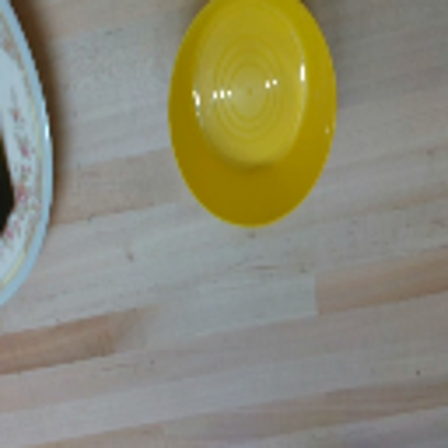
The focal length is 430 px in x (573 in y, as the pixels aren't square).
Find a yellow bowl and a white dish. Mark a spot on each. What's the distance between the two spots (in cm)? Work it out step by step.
Yellow bowl: pixel (253, 96), depth ≈ 33.3 cm
White dish: pixel (36, 152), depth ≈ 35.0 cm
Gap across the image ≈ 17.6 cm
Depth gap = 35.0 - 33.3 = 1.7 cm
Total distance = √(gap across the image² + depth gap²) = √(17.6² + 1.7²) = 17.7 cm
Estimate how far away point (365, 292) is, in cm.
38.0
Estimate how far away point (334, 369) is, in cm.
40.5
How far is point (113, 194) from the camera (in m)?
0.36
